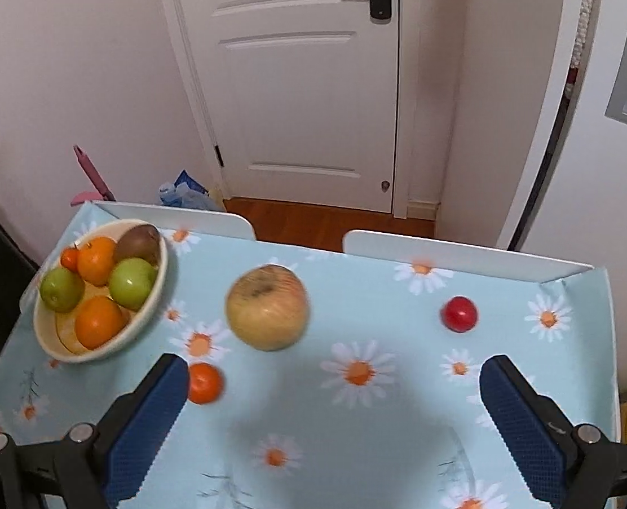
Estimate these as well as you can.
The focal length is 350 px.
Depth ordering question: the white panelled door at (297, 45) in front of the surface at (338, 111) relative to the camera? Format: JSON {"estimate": true}
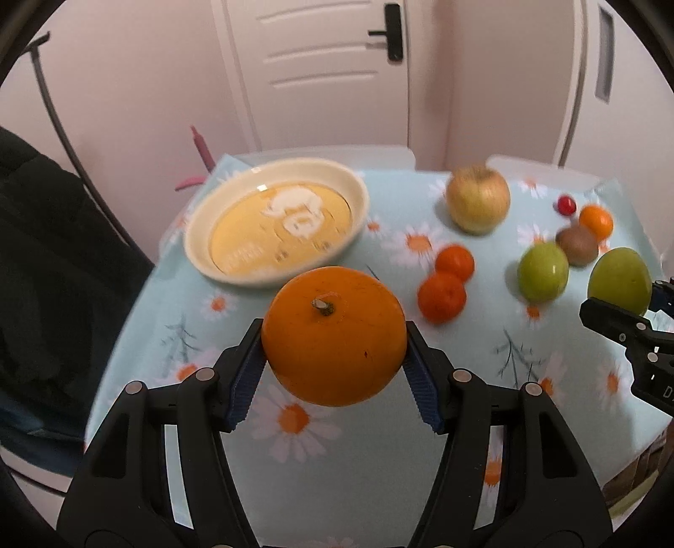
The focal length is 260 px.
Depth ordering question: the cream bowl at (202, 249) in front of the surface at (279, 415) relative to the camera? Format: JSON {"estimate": false}
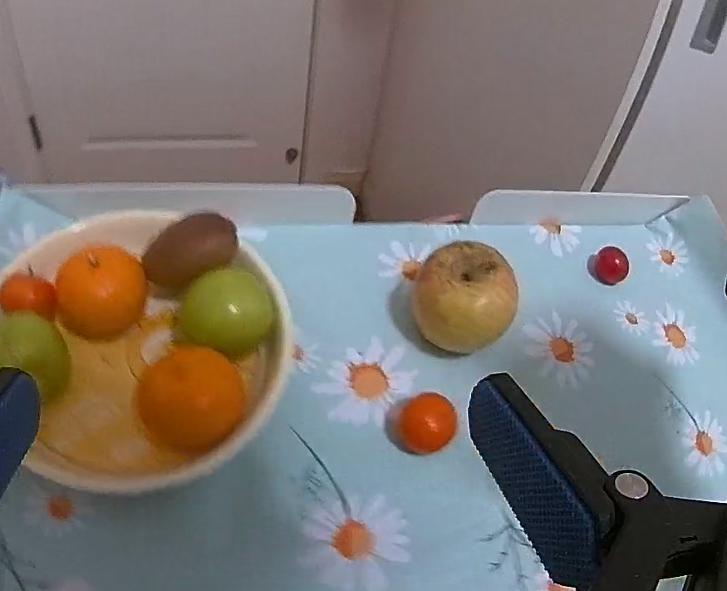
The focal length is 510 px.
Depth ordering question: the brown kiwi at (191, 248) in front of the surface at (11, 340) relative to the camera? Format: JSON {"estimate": false}
